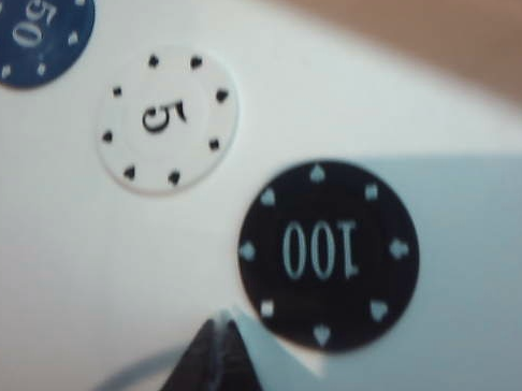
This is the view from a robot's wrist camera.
If the robot visits the blue chip at pixel (37,28) first and then the small black poker chip at pixel (330,256), which way does it travel between them, left or right?
Answer: right
Which side of the blue chip at pixel (37,28), right or left from the camera's view, can a gripper come in from sideways with no risk of bumping the small black poker chip at pixel (330,256)?
Answer: left
